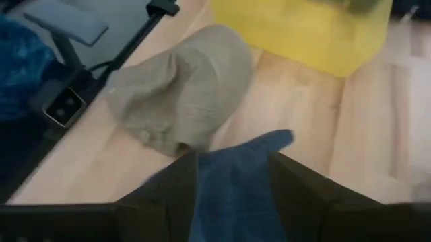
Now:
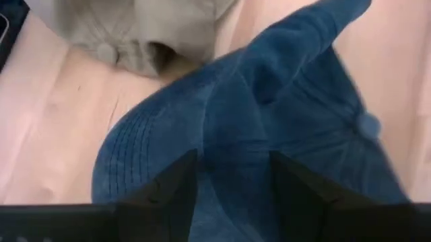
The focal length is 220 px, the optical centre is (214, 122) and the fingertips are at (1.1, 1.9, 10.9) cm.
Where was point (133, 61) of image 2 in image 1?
[159, 143]
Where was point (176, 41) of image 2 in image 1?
[192, 143]
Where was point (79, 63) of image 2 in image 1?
[121, 136]
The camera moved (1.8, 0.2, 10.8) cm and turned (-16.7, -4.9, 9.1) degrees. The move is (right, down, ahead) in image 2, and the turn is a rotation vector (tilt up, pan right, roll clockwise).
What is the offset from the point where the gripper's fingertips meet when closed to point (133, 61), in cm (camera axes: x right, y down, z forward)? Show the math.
Match in image 1: (159, 143)
Lens distortion: small
Corrected for the turn = (159, 143) rotated by (16.7, 4.9, -9.1) degrees = (177, 86)
Disparity in x = 177 - 133 = 44 px
Pixels from centre = 177 - 214 = -37 px
Depth = (focal length * move right - pixels from centre * move ahead) / disparity = (220 * 1.8 - (-37) * 10.8) / 44 = (396 - (-399.6)) / 44 = 795.6 / 44 = 18.1 cm
Right of the camera = (x - centre x) * depth / focal length = (133 - 214) * 18.1 / 220 = -6.7 cm
Down from the camera = (y - centre y) * depth / focal length = (61 - 122) * 18.1 / 220 = -5.0 cm
From the fingertips = (right, down, depth) - fingertips = (-6.7, -5.0, 18.1) - (1.1, 1.9, 10.9) = (-7.8, -6.9, 7.2) cm
Would closing now pinch that exact spot? no
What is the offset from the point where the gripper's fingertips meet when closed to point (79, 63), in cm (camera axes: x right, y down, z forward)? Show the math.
Match in image 1: (121, 136)
Lens distortion: small
Corrected for the turn = (121, 136) rotated by (16.7, 4.9, -9.1) degrees = (140, 85)
Disparity in x = 140 - 79 = 61 px
Pixels from centre = 140 - 214 = -74 px
Depth = (focal length * move right - pixels from centre * move ahead) / disparity = (220 * 1.8 - (-74) * 10.8) / 61 = (396 - (-799.2)) / 61 = 1195.2 / 61 = 19.6 cm
Right of the camera: about -12.2 cm
Down from the camera: about -5.3 cm
From the fingertips = (right, down, depth) - fingertips = (-12.2, -5.3, 19.6) - (1.1, 1.9, 10.9) = (-13.3, -7.2, 8.7) cm
Would closing now pinch that exact spot? no
